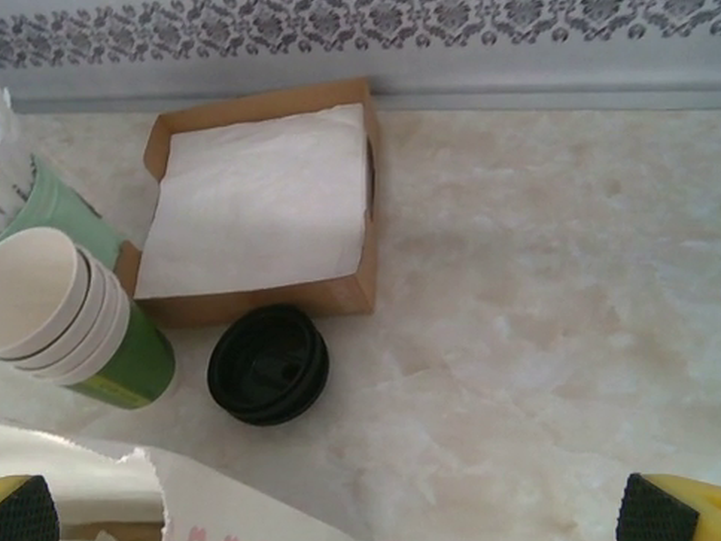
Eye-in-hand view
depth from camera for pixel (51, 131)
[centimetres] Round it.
I'd estimate 69cm.

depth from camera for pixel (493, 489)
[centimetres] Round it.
I'd estimate 38cm.

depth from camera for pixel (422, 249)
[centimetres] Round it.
I'd estimate 48cm.

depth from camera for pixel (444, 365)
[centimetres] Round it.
I'd estimate 43cm.

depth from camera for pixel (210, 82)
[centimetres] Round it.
I'd estimate 65cm.

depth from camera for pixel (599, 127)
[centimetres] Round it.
I'd estimate 50cm.

